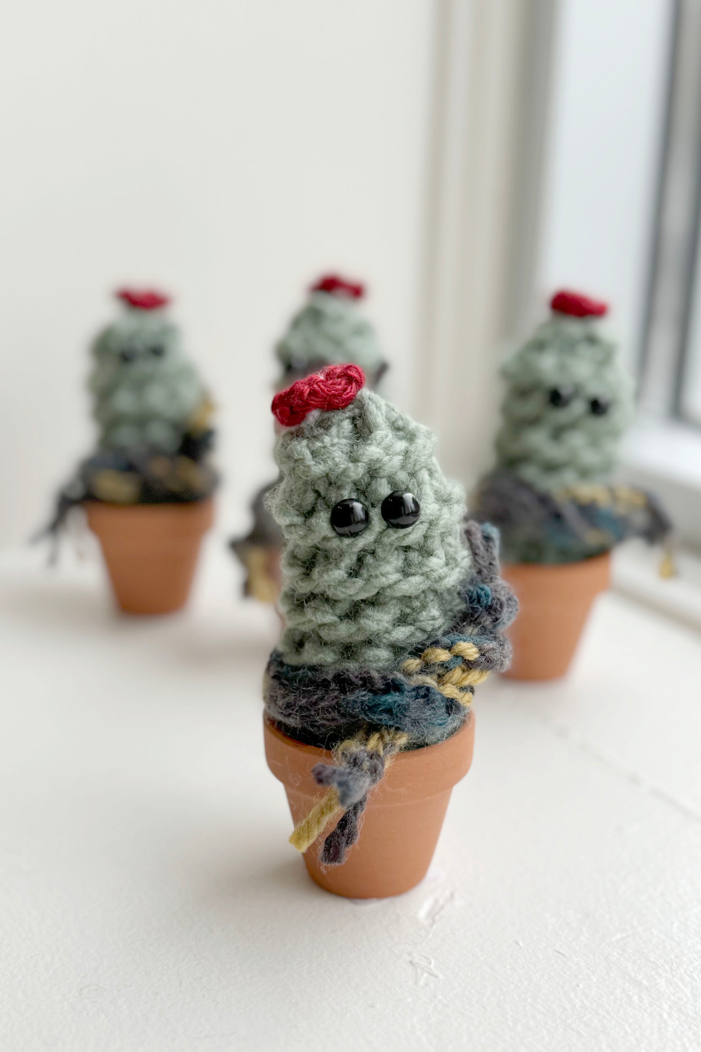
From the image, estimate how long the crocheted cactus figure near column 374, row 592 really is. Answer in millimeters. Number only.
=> 92
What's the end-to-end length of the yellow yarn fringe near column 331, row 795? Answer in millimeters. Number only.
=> 28
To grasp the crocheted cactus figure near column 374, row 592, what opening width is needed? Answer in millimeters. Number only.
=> 42
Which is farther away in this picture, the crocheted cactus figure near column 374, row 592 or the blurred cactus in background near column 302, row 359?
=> blurred cactus in background
